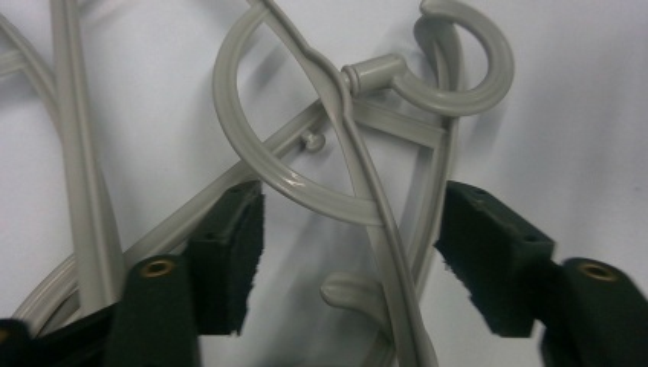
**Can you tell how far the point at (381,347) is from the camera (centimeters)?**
12.1

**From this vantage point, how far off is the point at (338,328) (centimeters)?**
12.5

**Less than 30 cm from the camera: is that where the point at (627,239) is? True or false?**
true

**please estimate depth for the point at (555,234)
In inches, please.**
5.9

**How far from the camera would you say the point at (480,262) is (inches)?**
3.2

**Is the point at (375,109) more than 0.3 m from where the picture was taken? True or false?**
false

